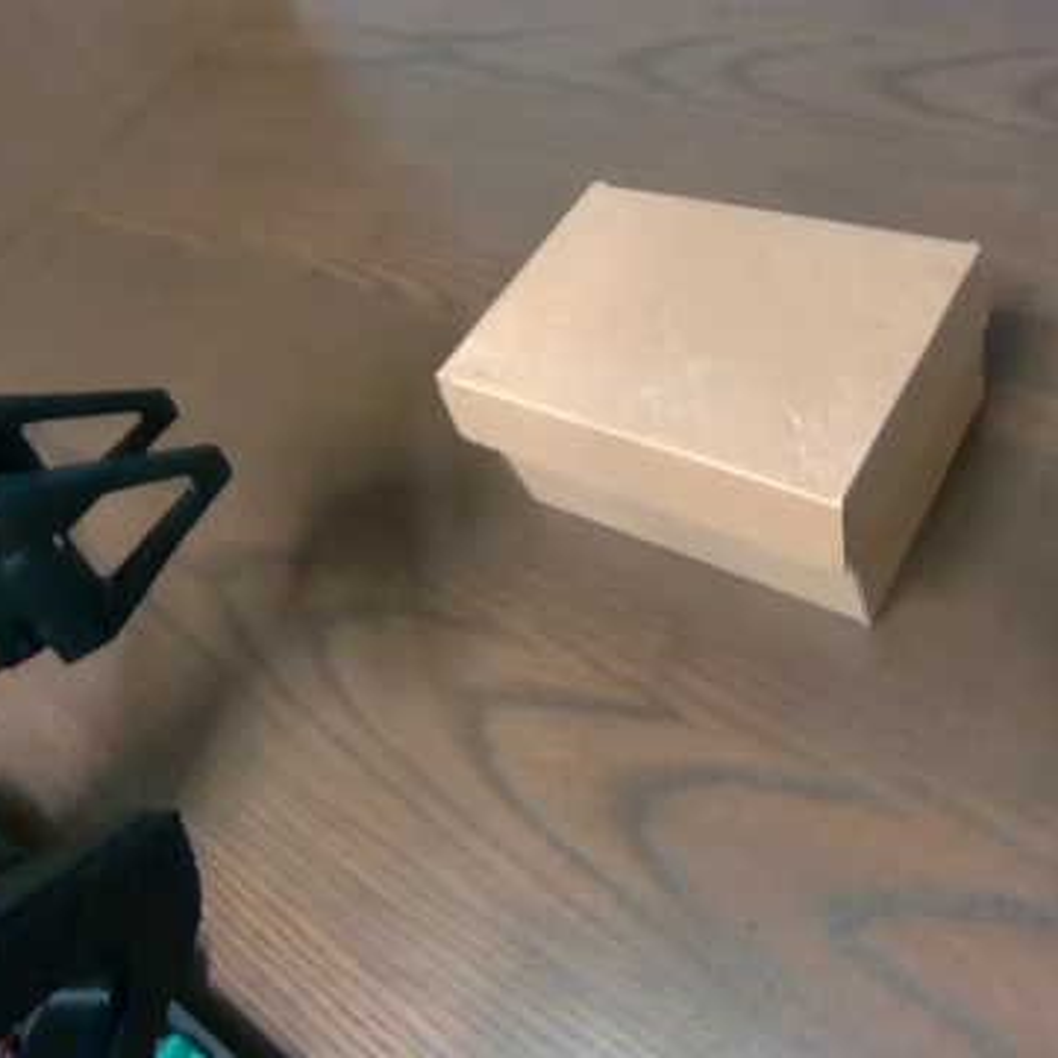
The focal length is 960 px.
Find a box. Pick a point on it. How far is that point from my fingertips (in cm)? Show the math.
Where the fingertips would meet: pixel (629, 875), depth ~ 9.5 cm
Box: pixel (715, 365), depth ~ 38.0 cm
Ahead = object depth - fingertip depth = 38.0 - 9.5 = 28.5 cm
Right of the fingertips ~ 3.3 cm
Down from the fingertips ~ -9.8 cm
Straight-line distance = sqrt(ahead**2 + right**2 + down**2) = sqrt(28.5**2 + 3.3**2 + (-9.8)**2) = 30.3 cm
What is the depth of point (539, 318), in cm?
42.6
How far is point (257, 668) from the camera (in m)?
0.51
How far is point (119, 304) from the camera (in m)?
0.75
